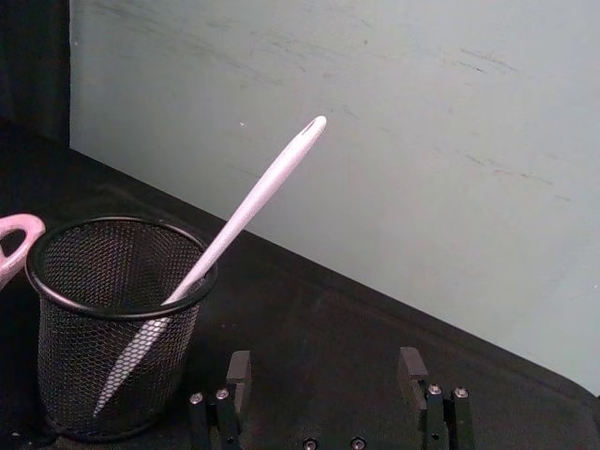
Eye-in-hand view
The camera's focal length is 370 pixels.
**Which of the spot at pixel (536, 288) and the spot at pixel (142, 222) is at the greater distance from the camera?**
The spot at pixel (536, 288)

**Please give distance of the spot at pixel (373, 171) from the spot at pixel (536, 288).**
About 37.0 centimetres

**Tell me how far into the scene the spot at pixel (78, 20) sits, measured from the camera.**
About 76.7 centimetres

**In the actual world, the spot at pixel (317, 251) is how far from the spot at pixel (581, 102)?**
About 51.6 centimetres

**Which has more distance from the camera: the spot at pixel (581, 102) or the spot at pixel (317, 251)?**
The spot at pixel (317, 251)

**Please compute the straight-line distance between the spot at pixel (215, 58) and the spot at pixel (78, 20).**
About 32.7 centimetres

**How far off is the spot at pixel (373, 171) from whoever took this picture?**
About 69.0 centimetres

